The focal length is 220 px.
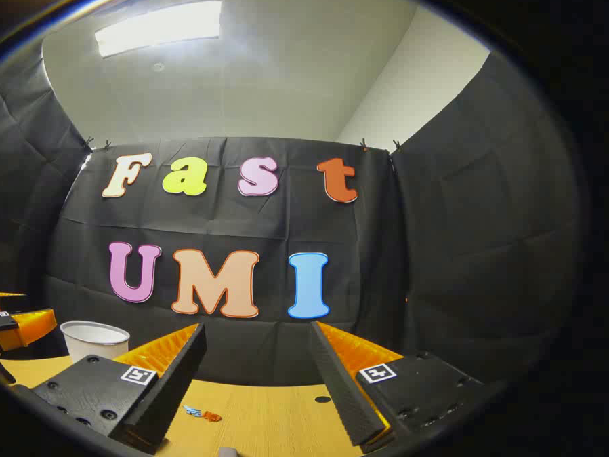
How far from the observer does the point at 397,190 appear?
1.118 meters

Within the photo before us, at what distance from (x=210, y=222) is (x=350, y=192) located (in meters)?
0.659

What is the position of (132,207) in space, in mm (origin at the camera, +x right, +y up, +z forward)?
(-743, 108, 728)

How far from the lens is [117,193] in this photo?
0.734 meters

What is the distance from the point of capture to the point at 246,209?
33.87 inches

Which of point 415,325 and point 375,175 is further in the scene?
point 375,175

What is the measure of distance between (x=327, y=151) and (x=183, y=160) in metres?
0.757

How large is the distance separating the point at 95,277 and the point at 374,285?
119.3 centimetres

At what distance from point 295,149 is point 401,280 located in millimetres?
899

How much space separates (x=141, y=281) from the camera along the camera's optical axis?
2.062ft

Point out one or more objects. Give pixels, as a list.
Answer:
- trash [206,415]

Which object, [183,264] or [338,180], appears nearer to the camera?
[183,264]

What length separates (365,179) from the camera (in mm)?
1090

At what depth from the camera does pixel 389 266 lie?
3.036ft

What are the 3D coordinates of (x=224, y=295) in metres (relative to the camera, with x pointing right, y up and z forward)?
(-0.278, -0.278, 0.708)

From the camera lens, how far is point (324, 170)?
41.27 inches

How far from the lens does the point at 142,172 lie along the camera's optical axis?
809 mm
